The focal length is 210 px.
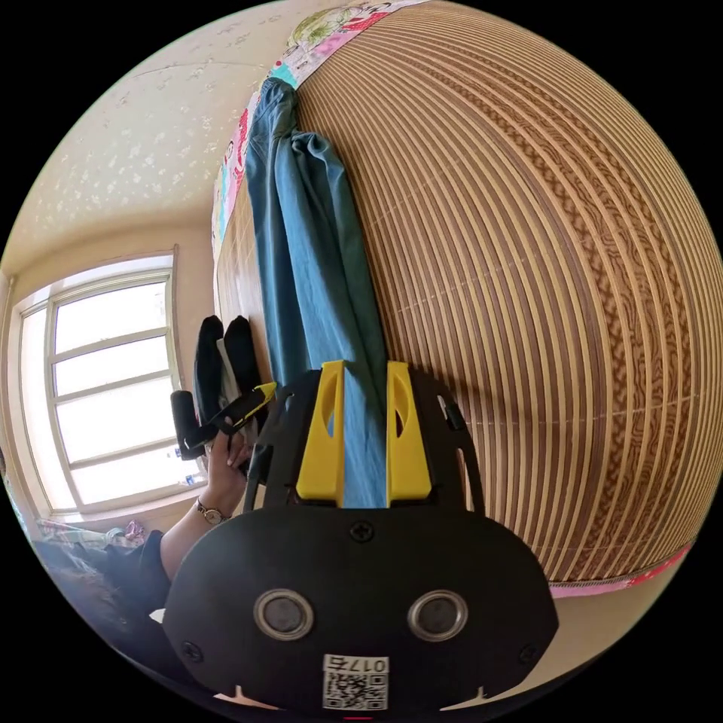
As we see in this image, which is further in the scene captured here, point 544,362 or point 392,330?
point 392,330

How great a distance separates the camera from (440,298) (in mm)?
128

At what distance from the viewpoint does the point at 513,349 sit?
0.100 metres

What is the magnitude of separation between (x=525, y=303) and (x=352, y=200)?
17.1 cm

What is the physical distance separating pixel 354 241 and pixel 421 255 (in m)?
0.064

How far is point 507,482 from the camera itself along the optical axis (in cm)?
11.2

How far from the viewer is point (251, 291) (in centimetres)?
40.8

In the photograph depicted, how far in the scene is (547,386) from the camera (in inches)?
3.44

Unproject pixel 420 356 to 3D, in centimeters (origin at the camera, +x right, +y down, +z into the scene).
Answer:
(4.3, -1.0, 15.1)

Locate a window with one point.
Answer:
(105, 392)

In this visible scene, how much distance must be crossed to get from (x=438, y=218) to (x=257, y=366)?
448 millimetres

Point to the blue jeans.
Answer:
(316,256)

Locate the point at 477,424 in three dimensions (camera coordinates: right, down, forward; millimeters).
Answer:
(77, 35, 125)

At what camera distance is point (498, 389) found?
0.111 m

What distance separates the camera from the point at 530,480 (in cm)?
9.9

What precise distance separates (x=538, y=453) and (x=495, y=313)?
8.8 cm

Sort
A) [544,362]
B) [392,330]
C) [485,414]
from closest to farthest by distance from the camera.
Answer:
[544,362], [485,414], [392,330]

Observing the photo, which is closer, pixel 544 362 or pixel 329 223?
pixel 544 362

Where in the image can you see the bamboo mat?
(542, 286)

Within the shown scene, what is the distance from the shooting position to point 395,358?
0.169m
